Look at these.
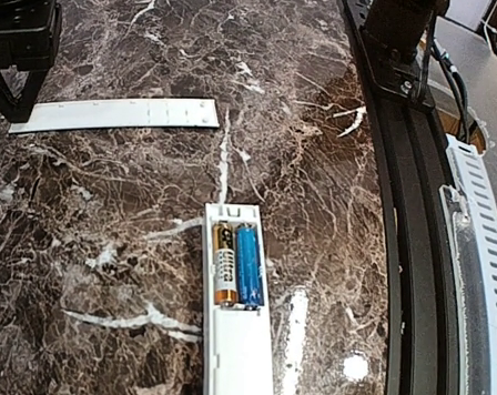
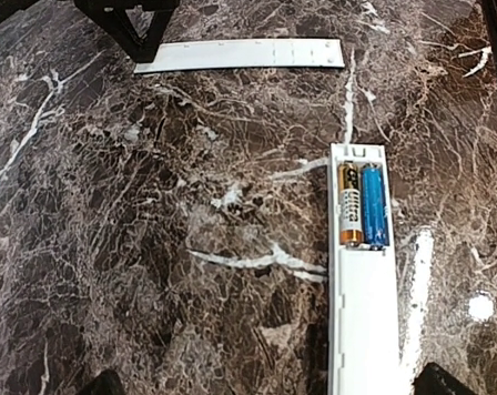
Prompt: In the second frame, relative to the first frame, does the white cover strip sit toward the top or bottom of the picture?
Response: top

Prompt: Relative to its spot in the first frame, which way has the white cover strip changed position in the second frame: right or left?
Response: right

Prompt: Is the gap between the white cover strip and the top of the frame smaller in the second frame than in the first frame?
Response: yes

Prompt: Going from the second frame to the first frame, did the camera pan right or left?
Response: right

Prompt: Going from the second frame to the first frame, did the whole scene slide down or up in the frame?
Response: down

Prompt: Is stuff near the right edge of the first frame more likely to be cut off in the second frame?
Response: yes

